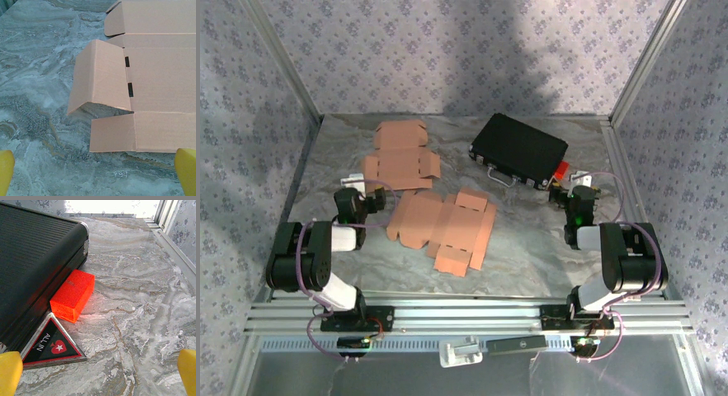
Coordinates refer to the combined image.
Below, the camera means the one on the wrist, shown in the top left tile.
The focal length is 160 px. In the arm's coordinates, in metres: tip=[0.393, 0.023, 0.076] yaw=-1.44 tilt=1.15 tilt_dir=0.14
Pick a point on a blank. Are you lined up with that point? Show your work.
Blank: at (166, 81)
Spot straight below the gripper: (95, 182)
Error right in the picture ≈ 0.082 m
Error up in the picture ≈ 0.097 m
Picture right, in the arm's axes = (cos(yaw), sin(yaw)) = (cos(-1.44), sin(-1.44)) = (0.130, -0.991)
Picture up, in the arm's axes = (-sin(yaw), cos(yaw)) = (0.991, 0.130)
Move = error right * picture right + error up * picture up = 0.082 * (0.130, -0.991) + 0.097 * (0.991, 0.130) = (0.107, -0.069) m
New position = tip + move = (0.393, 0.023) + (0.107, -0.069) = (0.500, -0.046) m
Length of the move = sqrt(0.107^2 + (-0.069)^2) = 0.127 m
Lined up (within 0.02 m)? 0.127 >= 0.02, so no
